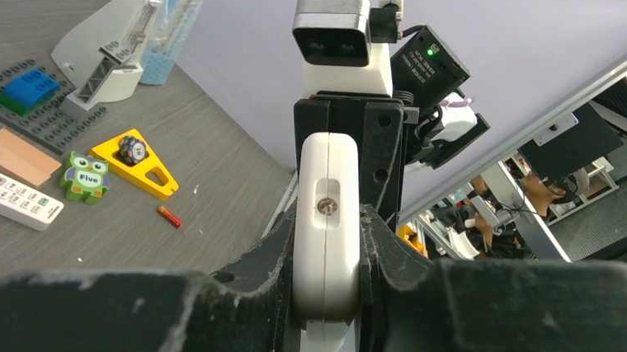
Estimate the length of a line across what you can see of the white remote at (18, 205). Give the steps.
Physical size: about 4.0 cm
Edges: (12, 219), (28, 186)
Size in pixels = sqrt((28 - 12)^2 + (219 - 186)^2) = 37 px
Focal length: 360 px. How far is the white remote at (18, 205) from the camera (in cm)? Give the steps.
Distance from the camera = focal length * physical size / size in pixels = 360 * 4.0 / 37 = 38.9 cm
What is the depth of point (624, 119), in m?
4.44
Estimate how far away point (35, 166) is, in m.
0.44
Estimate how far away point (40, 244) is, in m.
0.41
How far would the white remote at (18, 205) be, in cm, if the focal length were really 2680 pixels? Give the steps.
Distance from the camera = focal length * physical size / size in pixels = 2680 * 4.0 / 37 = 289.7 cm
